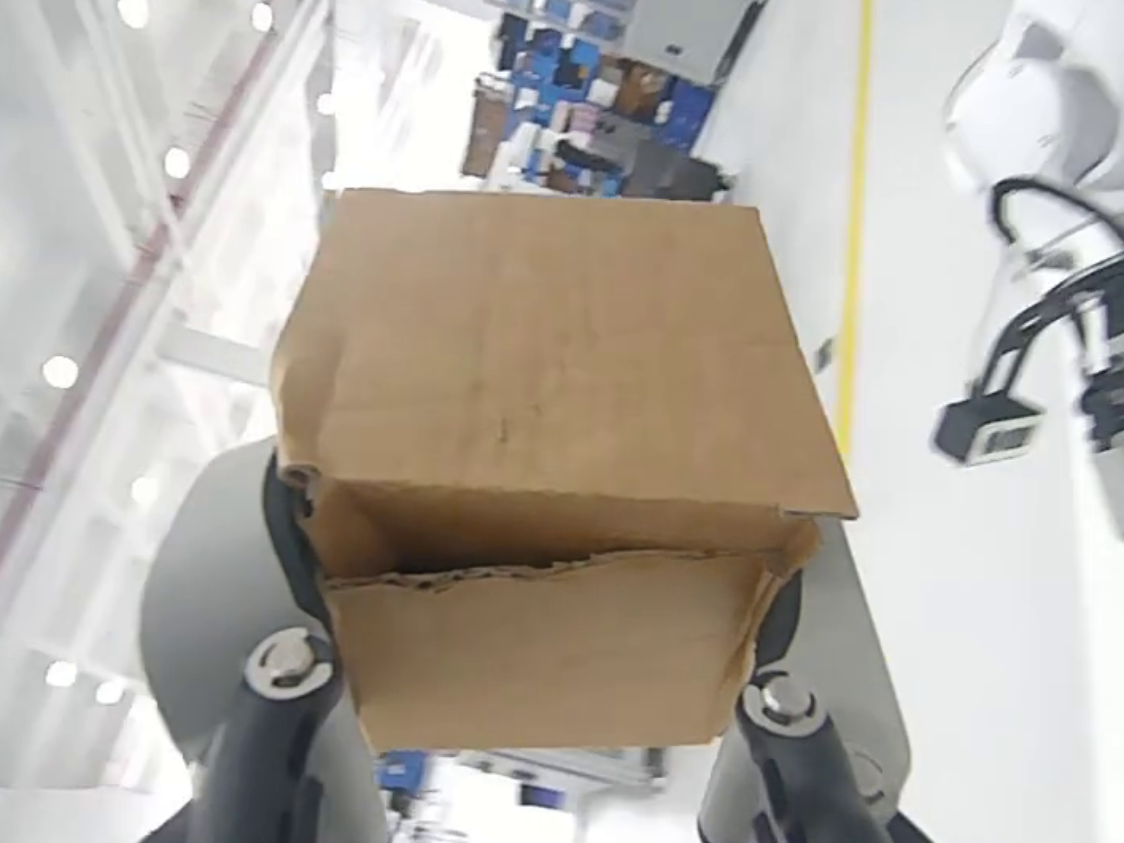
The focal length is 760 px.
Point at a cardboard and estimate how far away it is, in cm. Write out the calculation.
Position in the image: (560, 449)
Edge pixels: (283, 471), (839, 463)
Apparent size = √((839 - 283)² + (471 - 463)²) = 556 px
Real size ≈ 7.4 cm
Depth = focal length · real size / apparent size = 760 · 7.4 / 556 = 10.1 cm
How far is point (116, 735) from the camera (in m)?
7.796
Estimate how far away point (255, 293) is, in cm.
811.6
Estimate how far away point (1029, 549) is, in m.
1.598
